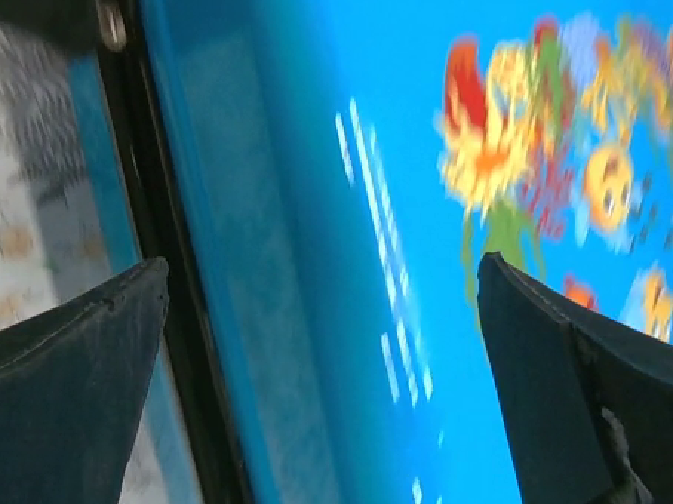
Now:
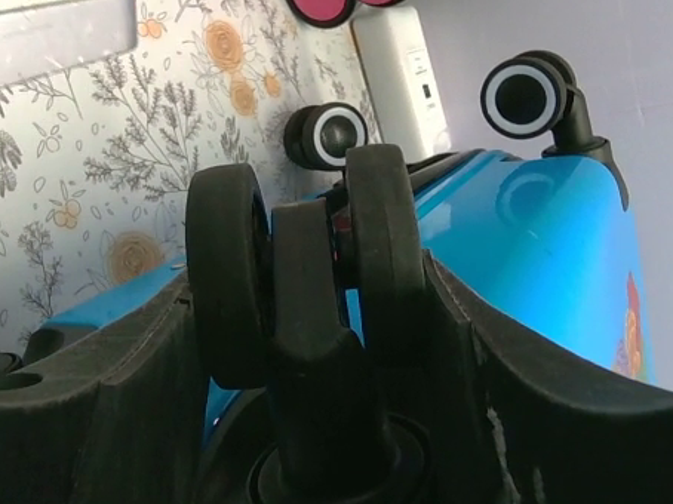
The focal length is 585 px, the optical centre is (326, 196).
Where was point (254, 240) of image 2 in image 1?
moved
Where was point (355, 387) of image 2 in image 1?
moved
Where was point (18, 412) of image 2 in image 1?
on the gripper
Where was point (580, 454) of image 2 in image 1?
on the gripper
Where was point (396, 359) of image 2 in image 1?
moved
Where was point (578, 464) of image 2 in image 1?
on the gripper
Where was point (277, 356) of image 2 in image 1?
moved
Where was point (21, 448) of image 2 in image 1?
on the gripper
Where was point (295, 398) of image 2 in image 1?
out of view
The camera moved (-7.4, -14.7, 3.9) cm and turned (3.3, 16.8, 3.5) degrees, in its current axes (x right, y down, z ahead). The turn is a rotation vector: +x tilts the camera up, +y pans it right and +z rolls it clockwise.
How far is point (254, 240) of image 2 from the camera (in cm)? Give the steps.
Match in image 1: it moved, so can't triangulate
Estimated depth ≈ 12.4 cm
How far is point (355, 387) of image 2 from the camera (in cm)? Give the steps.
Match in image 1: it moved, so can't triangulate
Estimated depth ≈ 11.5 cm
